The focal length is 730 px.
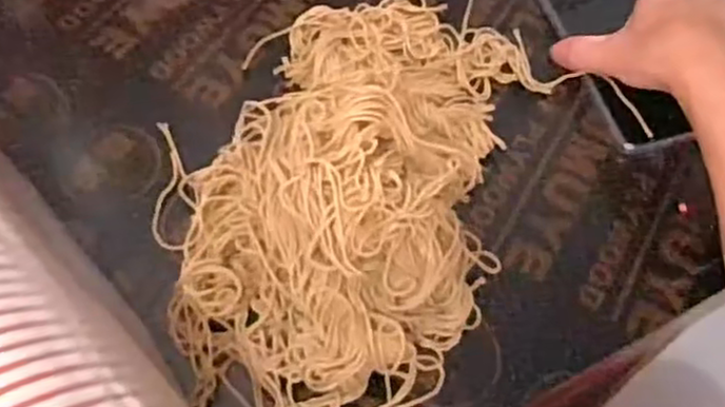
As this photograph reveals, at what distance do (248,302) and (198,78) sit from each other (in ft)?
0.598

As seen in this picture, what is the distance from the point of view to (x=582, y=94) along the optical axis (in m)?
0.517

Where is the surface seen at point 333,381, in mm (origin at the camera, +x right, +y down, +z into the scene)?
(-14, 91, 381)

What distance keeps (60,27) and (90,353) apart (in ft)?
1.137

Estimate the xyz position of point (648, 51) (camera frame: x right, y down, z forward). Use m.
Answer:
(0.182, -0.097, 0.457)

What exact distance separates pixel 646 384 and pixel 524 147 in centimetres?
75.6

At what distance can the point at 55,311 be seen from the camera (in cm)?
29.3

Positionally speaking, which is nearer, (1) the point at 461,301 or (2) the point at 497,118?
(1) the point at 461,301

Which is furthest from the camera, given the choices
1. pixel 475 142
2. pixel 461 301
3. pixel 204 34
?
pixel 204 34

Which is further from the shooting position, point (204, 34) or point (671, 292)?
point (204, 34)

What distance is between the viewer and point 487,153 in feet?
1.597

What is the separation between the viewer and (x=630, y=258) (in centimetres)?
46.0

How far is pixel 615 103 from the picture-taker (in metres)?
0.507

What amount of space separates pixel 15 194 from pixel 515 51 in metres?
0.330

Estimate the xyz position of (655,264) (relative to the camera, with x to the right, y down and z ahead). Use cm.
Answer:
(18.7, 3.9, 45.8)

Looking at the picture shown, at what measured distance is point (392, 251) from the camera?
39.2 cm

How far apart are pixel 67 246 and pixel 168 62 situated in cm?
20.3

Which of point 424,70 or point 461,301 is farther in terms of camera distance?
point 424,70

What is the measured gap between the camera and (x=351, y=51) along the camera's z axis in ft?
1.616

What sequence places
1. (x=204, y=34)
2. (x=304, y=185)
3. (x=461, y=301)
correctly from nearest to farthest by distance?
(x=304, y=185)
(x=461, y=301)
(x=204, y=34)

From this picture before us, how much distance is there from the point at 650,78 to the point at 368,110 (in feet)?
0.648

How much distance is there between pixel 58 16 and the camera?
1.837 feet

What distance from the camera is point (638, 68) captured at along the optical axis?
1.538 feet
